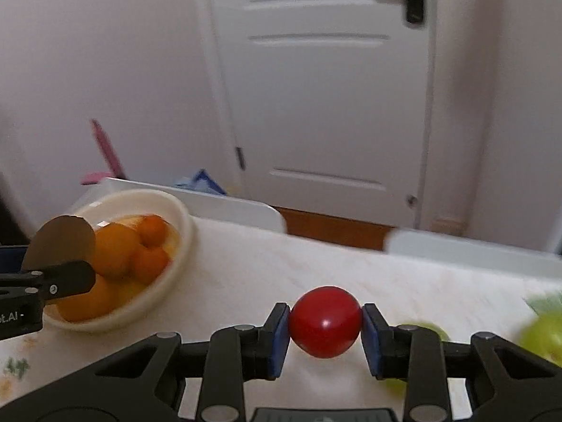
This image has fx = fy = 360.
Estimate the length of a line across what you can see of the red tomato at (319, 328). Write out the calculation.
True size ≈ 2.8 cm
Edge pixels: (304, 350), (346, 292)
Size in the image = √((346 - 304)² + (350 - 292)²) = 72 px
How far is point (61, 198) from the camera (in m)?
0.749
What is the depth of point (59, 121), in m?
0.691
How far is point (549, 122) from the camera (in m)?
0.382
